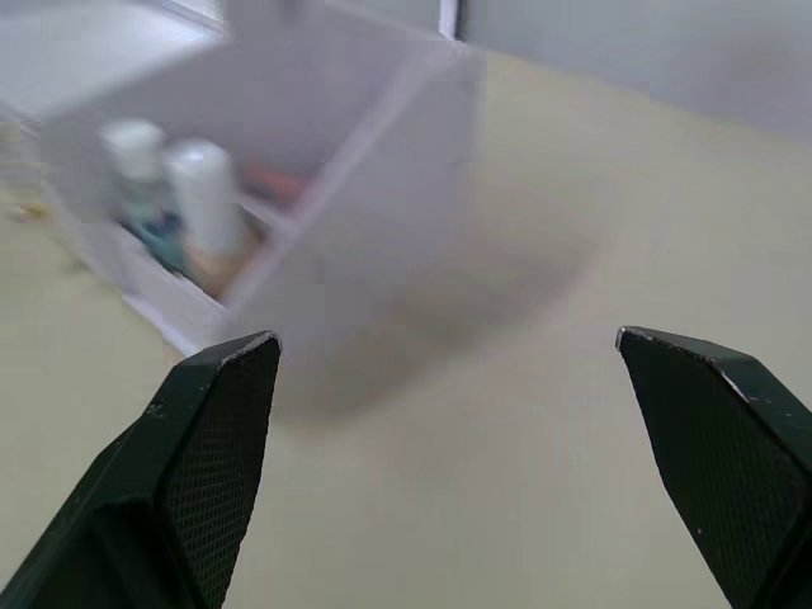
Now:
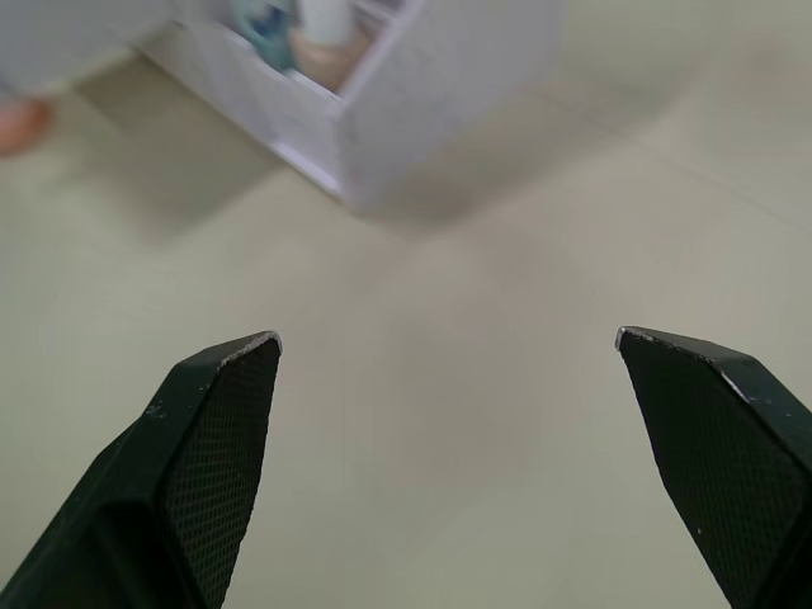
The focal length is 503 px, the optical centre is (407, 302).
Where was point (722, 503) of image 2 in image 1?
on the gripper
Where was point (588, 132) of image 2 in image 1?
[490, 315]
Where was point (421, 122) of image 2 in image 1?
[318, 315]
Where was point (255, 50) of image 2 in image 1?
[148, 249]
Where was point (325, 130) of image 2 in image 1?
[210, 333]
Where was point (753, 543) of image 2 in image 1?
on the gripper
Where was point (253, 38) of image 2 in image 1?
[146, 238]
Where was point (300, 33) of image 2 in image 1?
[189, 239]
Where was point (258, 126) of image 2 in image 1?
[153, 315]
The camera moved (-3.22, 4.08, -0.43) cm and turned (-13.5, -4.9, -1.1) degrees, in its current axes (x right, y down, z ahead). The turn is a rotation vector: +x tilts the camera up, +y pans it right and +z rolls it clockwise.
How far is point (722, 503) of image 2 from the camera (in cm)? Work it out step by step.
Same point in image 1: it moves with the camera, so can't triangulate
Depth by eye ~ 7.0 cm
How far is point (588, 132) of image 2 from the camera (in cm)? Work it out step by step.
Same point in image 1: (490, 315)
Lens distortion: small
Corrected for the turn = (490, 315) rotated by (13.5, 4.9, 1.1) degrees = (538, 196)
Parallax in y = 196 - 132 = 64 px
Pixels from centre = 196 - 302 = -106 px
Depth = (focal length * move down - pixels from centre * move ahead) / parallax = (503 * 4.08 - (-106) * (-0.43)) / 64 = (2052.24 - 45.58) / 64 = 2006.66 / 64 = 31.4 cm
